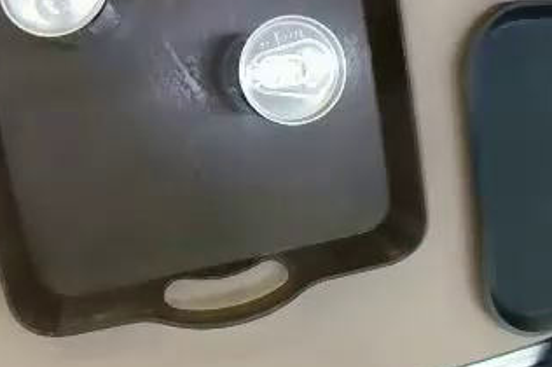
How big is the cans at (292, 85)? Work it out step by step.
Actual size: about 5.1 cm
Opposite edges: (292, 16), (292, 124)
Size in the image = 124 - 16 = 108 px
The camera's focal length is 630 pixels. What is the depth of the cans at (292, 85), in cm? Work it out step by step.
Distance from the camera = focal length * actual size / size in the image = 630 * 5.1 / 108 = 29.8 cm
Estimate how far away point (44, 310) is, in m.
0.396
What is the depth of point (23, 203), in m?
0.381
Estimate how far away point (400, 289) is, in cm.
46.9
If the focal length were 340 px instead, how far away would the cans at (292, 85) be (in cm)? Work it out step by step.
Distance from the camera = focal length * actual size / size in the image = 340 * 5.1 / 108 = 16.1 cm
